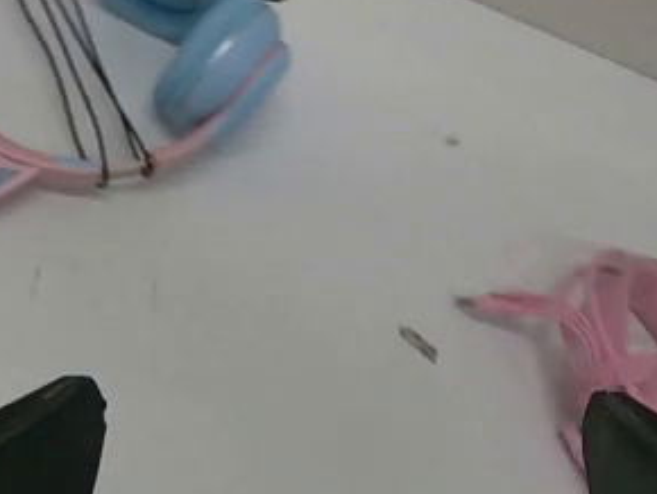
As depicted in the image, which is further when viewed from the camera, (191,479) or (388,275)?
(388,275)

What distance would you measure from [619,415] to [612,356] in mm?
451

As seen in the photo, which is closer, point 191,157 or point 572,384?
point 191,157

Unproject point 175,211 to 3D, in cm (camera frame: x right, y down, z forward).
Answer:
(-8.9, -2.0, 53.0)

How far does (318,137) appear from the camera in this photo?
603 mm

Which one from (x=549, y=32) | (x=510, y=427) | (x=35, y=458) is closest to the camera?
(x=35, y=458)

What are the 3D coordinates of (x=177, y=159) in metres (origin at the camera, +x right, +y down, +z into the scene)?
(-0.083, -0.048, 0.504)

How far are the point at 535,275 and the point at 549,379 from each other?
0.079 meters

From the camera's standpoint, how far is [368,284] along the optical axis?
0.573 m

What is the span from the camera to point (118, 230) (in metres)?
0.509

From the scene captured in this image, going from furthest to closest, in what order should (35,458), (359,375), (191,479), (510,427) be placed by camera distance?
(510,427)
(359,375)
(191,479)
(35,458)

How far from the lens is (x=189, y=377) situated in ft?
1.615

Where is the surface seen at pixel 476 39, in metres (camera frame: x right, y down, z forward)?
(0.120, -0.165, 0.719)

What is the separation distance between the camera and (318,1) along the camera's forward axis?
65.3 cm

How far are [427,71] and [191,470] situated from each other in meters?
0.356

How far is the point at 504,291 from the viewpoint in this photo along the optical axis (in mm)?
626

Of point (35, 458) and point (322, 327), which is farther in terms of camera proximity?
point (322, 327)

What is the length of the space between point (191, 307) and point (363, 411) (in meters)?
0.121

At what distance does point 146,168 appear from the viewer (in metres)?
0.508

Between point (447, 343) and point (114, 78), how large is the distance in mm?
267

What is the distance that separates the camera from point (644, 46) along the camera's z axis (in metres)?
0.773

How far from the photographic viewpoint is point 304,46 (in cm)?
63.0

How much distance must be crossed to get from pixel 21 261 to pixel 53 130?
0.084 m
